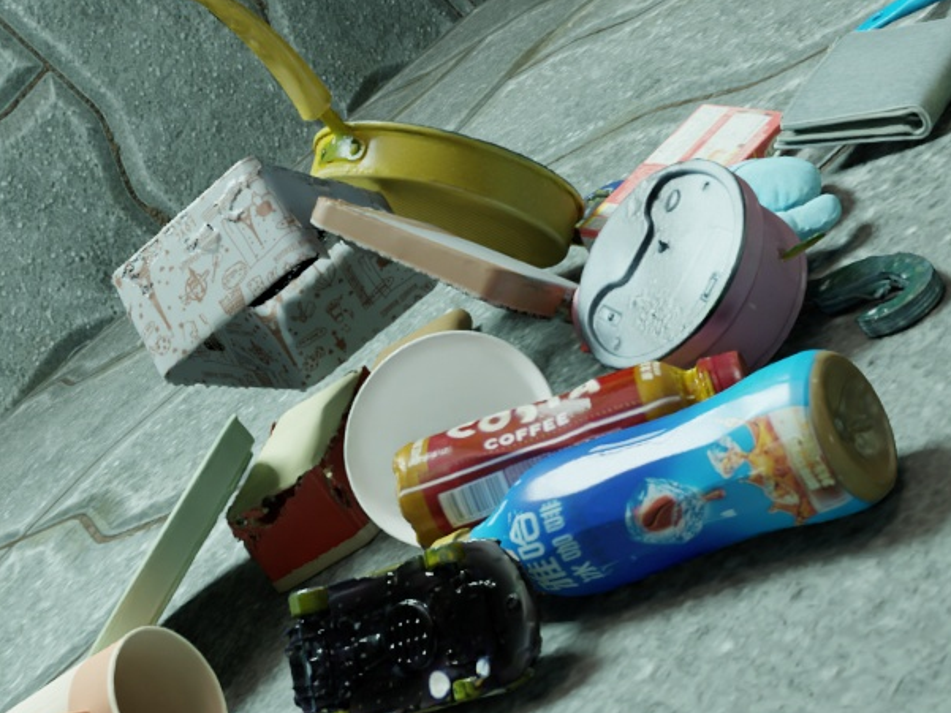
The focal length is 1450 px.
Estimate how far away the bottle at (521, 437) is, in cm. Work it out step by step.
Edge pixels: (399, 503), (738, 354)
Real size: about 17.7 cm
Size in pixels = sqrt((738 - 399)^2 + (503 - 354)^2) = 370 px
Distance from the camera = focal length * real size / size in pixels = 1450 * 17.7 / 370 = 69.4 cm
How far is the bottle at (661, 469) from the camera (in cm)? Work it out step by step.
Edge pixels: (473, 537), (864, 375)
Real size: about 18.1 cm
Size in pixels = sqrt((864 - 473)^2 + (537 - 375)^2) = 423 px
Distance from the camera = focal length * real size / size in pixels = 1450 * 18.1 / 423 = 62.0 cm
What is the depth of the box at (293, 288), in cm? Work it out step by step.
Edge pixels: (160, 374), (376, 194)
Real size: about 17.1 cm
Size in pixels = sqrt((376 - 160)^2 + (374 - 194)^2) = 281 px
Distance from the camera = focal length * real size / size in pixels = 1450 * 17.1 / 281 = 88.2 cm
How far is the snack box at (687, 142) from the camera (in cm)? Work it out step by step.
Edge pixels: (581, 223), (780, 121)
Real size: about 15.4 cm
Size in pixels = sqrt((780 - 581)^2 + (223 - 121)^2) = 224 px
Distance from the camera = focal length * real size / size in pixels = 1450 * 15.4 / 224 = 99.7 cm
